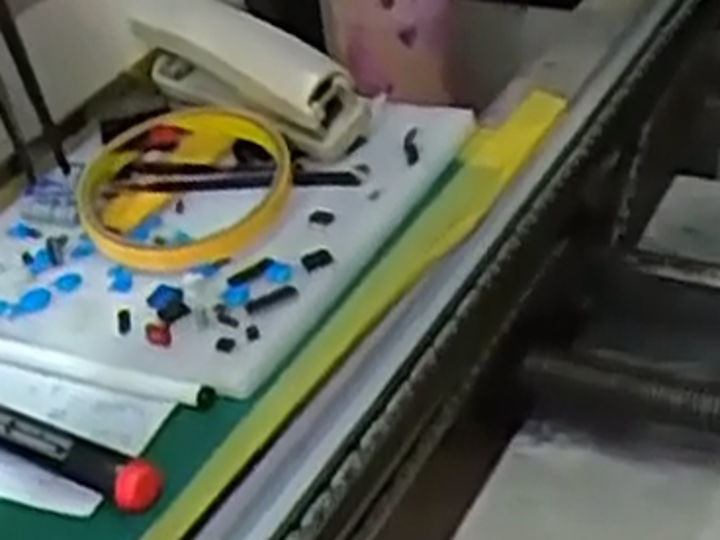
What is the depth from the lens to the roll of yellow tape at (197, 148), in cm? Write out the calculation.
Edge pixels: (75, 188), (291, 188)
Real span parallel to the image plane ≈ 8.6 cm
Span in the image = 291 - 75 = 216 px
Focal length ≈ 1350 px
Depth = focal length · real span / span in the image = 1350 · 8.6 / 216 = 53.8 cm
